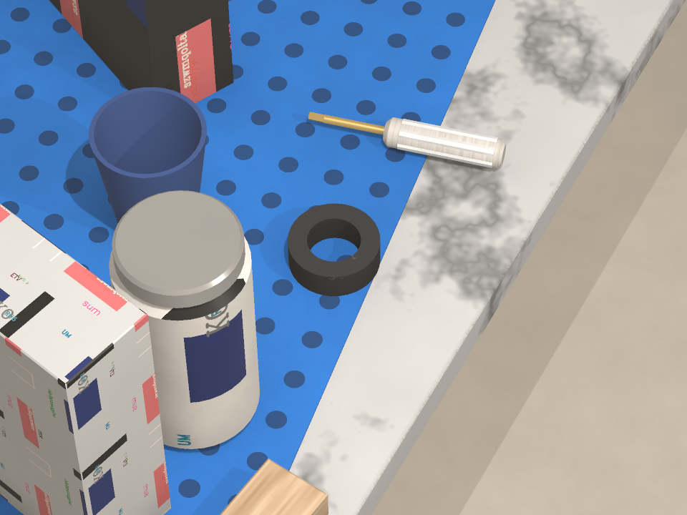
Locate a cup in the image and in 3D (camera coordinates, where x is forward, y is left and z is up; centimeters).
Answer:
(147, 145), at (153.0, 11.7, 6.7)

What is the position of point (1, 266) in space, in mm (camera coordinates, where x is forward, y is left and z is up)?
(1290, 173, -5)

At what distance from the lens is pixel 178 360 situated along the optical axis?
136.8 centimetres

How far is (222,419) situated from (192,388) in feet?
0.133

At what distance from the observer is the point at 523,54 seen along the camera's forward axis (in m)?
1.623

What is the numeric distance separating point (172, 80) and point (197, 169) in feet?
0.337

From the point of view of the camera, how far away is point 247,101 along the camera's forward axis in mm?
1600

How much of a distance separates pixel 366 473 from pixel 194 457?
0.322ft

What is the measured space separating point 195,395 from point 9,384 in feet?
0.428

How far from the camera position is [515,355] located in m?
2.262

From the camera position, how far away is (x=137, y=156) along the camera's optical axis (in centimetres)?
153.3

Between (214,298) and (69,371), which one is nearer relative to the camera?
(69,371)

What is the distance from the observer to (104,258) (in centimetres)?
152.6

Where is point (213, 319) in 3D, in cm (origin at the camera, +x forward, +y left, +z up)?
(134.5, 6.9, -3.3)

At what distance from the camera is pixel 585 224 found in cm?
234.9

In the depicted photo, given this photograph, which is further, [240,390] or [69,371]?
[240,390]

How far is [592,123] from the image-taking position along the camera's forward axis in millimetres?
1588

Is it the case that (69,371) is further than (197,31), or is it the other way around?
(197,31)
